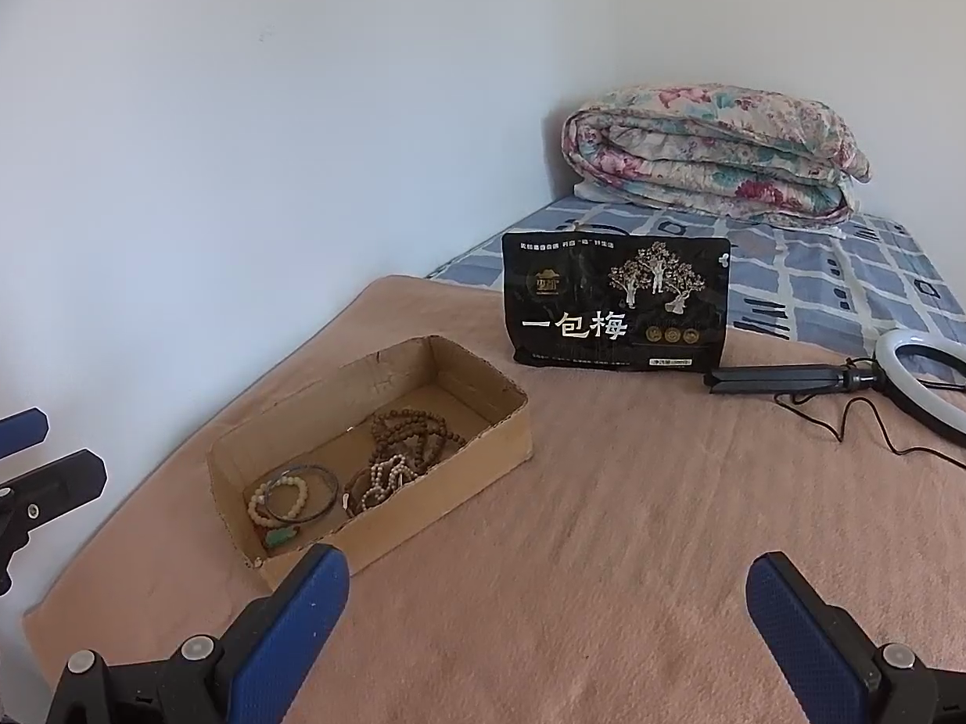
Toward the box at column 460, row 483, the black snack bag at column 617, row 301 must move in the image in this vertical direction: down.
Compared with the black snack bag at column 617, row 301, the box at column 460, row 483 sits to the left in the photo.
